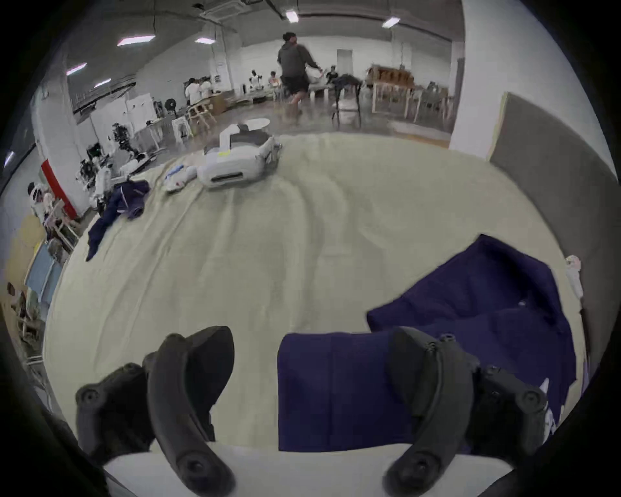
Question: What distance separates the surface at (350, 260) from the camera in centimeters? Roughly is fine. Answer in a sentence.
Answer: The camera is 24 cm from the surface at (350, 260).

Question: How far from the camera would you say the surface at (240, 294) is in centimeters? Roughly is fine. Tell me briefly.
Answer: Roughly 22 cm.

Question: Along the viewing direction, how far away is the surface at (168, 280) in centimeters? Roughly is fine. Answer in a sentence.
Answer: The depth is 23 cm.

Question: I want to know how far the surface at (240, 294) is from the surface at (168, 280). I need it in centimeters. Roughly is fine. Tell me briefly.
Answer: Looks like 14 cm.

Question: I'd like the distance from the camera to the surface at (259, 315). I need it in centimeters. Roughly is fine. Answer in a sentence.
Answer: Its depth is about 20 cm.

